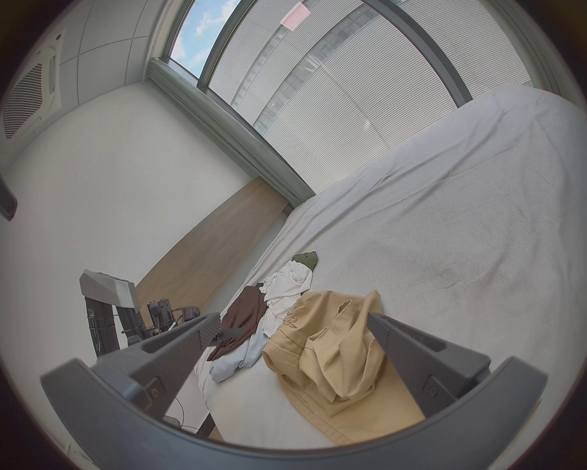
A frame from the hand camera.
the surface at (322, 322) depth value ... 11 in.
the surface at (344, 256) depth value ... 18 in.
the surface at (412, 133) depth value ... 31 in.
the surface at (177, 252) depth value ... 33 in.
